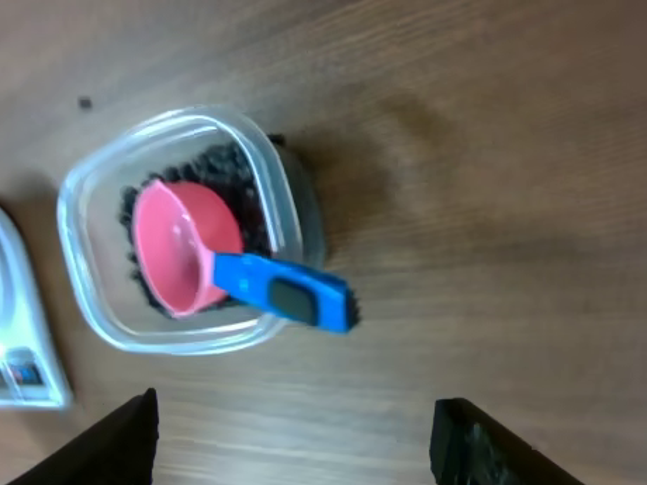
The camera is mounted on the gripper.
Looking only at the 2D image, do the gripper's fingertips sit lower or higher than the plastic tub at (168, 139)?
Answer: Lower
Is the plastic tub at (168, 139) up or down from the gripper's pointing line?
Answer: Up
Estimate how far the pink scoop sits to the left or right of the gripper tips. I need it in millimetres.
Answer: 53 millimeters left
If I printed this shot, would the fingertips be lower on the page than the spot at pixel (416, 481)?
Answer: No
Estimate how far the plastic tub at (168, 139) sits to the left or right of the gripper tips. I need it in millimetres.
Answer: 70 millimeters left
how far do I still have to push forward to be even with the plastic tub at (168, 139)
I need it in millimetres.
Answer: About 164 millimeters
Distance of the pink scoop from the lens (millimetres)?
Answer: About 237 millimeters
